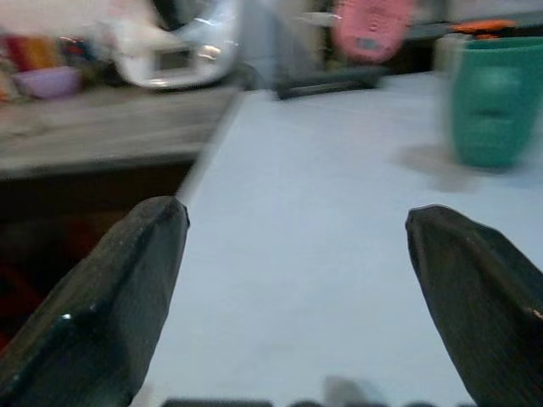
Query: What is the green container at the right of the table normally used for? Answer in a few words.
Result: Holding drinks or small items
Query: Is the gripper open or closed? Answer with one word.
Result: Open
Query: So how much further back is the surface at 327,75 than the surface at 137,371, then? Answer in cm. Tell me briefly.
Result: Looks like 54.5 centimeters.
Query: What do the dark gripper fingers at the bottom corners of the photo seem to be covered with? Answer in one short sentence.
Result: They seem to be covered with a dark, slightly shiny rubber or plastic.
